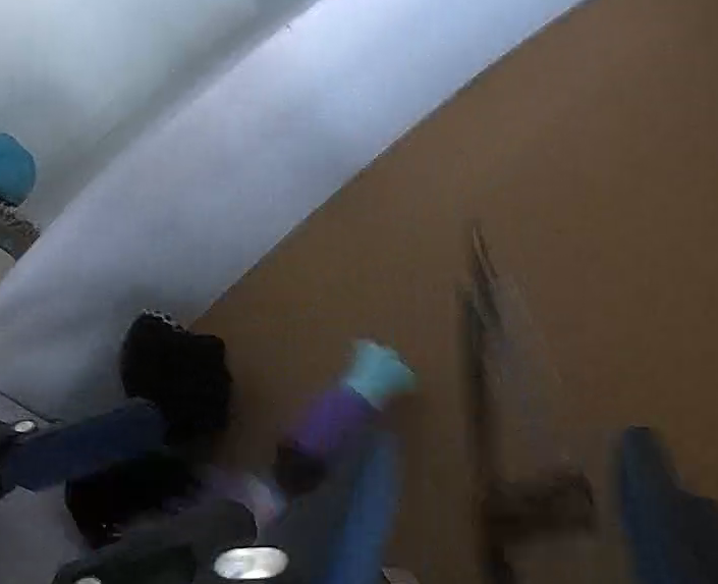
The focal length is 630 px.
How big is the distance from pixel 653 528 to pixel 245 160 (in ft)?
0.863

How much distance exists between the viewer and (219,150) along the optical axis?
0.293 m

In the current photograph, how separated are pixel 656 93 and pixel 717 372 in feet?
0.504

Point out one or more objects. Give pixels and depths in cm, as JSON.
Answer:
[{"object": "long stick", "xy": [504, 501], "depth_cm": 20.5}]

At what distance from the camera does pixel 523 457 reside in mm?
211

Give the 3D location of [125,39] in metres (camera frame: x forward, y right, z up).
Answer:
(1.701, -0.737, 0.738)

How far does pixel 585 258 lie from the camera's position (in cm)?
24.2

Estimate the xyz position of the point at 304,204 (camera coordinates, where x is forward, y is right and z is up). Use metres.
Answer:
(0.334, -0.030, 0.046)

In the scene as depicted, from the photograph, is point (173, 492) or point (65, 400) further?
point (65, 400)

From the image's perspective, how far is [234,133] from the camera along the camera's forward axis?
0.293 meters

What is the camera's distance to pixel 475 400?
232 millimetres

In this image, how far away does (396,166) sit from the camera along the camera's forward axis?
32.7cm

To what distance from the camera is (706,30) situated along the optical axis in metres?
0.282

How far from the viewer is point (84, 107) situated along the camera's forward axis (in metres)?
1.722

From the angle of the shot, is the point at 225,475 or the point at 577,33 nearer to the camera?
the point at 225,475

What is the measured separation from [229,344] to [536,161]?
0.176 metres

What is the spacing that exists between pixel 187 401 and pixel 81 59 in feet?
5.706

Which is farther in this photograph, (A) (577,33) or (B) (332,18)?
(A) (577,33)
